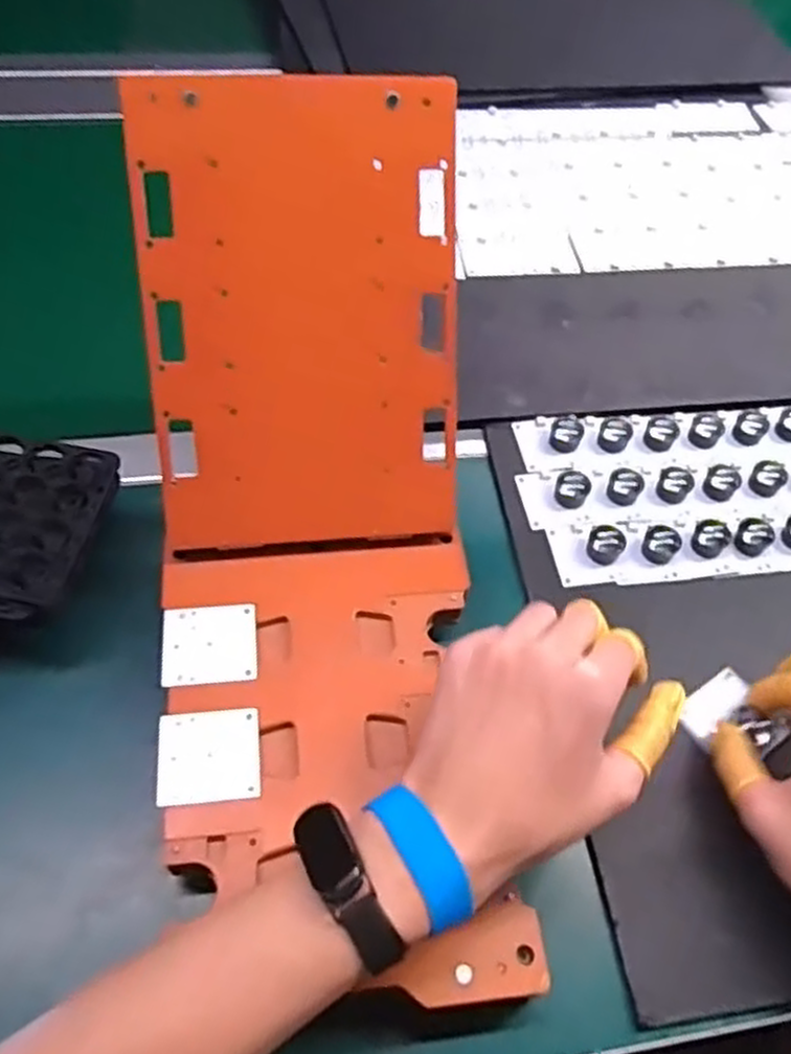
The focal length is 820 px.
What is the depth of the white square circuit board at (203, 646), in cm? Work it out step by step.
Opposite edges: (161, 646), (257, 646)
Physical size ≈ 5.1 cm
Apparent size = 257 − 161 = 96 px
Depth = focal length × physical size / apparent size = 820 × 5.1 / 96 = 43.6 cm
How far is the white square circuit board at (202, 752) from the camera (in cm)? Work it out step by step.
Opposite edges: (157, 757), (260, 757)
Physical size ≈ 5.1 cm
Apparent size = 260 − 157 = 103 px
Depth = focal length × physical size / apparent size = 820 × 5.1 / 103 = 40.6 cm
